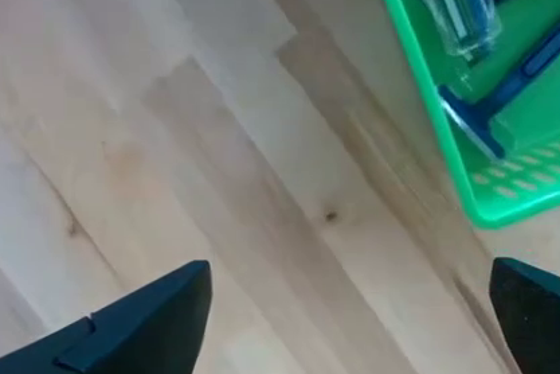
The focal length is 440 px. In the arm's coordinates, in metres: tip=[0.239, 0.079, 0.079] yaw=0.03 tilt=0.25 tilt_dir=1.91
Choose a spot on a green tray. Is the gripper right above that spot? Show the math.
Green tray: at (537, 119)
Spot straight below the gripper: (363, 228)
Offset right in the image: about 0.076 m
Offset up in the image: about 0.050 m
Image right, in the arm's axes = (cos(yaw), sin(yaw)) = (cos(0.03), sin(0.03)) = (1.000, 0.030)
Image up, in the arm's axes = (-sin(yaw), cos(yaw)) = (-0.030, 1.000)
Move = offset right * image right + offset up * image up = 0.076 * (1.000, 0.030) + 0.050 * (-0.030, 1.000) = (0.074, 0.052) m
New position = tip + move = (0.239, 0.079) + (0.074, 0.052) = (0.313, 0.131) m
Length of the move = sqrt(0.074^2 + 0.052^2) = 0.090 m
Lined up (within 0.02 m)? 0.090 >= 0.02, so no
